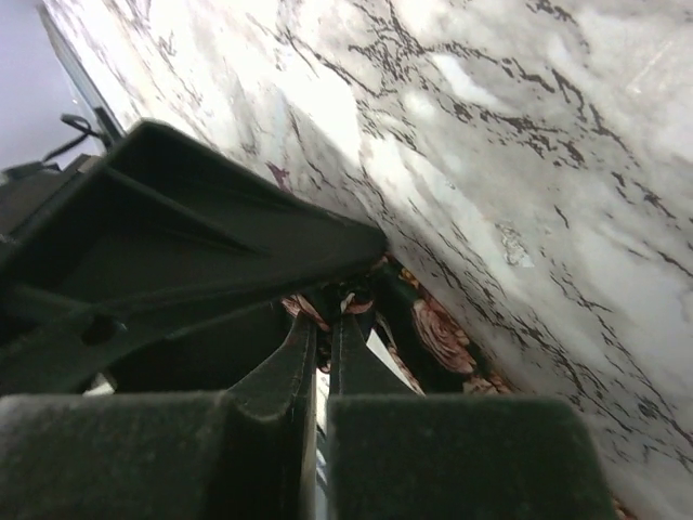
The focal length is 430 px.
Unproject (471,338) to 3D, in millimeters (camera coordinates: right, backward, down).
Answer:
(36, -125, 22)

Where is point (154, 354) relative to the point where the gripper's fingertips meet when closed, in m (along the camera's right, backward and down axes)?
(-0.067, -0.010, 0.015)

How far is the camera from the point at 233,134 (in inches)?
8.02

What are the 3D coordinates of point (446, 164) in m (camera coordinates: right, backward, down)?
(0.023, -0.102, -0.023)

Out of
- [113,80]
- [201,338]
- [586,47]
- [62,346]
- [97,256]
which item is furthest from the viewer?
[113,80]

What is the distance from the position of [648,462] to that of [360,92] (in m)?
0.112

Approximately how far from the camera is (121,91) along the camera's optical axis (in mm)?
375

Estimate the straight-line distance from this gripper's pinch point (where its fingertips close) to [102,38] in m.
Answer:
0.341

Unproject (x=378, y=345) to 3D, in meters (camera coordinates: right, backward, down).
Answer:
(0.011, -0.169, 0.033)

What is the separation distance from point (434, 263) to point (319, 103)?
6.1cm

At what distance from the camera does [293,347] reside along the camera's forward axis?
0.349 ft

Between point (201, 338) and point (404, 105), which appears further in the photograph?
point (201, 338)

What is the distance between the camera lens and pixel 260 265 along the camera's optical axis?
117 mm

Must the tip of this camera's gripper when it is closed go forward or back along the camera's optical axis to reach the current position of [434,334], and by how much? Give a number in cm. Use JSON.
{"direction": "back", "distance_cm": 2.1}

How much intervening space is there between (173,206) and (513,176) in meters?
0.086

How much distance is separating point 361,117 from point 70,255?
0.275 ft

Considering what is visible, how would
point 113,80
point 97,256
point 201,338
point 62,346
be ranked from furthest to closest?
point 113,80 > point 201,338 > point 97,256 > point 62,346

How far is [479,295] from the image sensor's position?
0.113 meters

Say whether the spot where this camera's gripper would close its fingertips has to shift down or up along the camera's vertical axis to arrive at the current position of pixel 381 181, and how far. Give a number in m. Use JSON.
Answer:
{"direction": "up", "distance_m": 0.043}

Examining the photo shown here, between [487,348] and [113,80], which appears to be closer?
[487,348]

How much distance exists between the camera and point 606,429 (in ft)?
0.321

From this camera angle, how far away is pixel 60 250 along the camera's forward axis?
103 mm

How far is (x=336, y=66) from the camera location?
0.118 meters

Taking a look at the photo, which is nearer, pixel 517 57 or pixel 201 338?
pixel 517 57

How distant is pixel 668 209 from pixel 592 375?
0.142 feet

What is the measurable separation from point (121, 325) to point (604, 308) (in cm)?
10.3

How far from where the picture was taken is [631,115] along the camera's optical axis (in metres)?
0.065
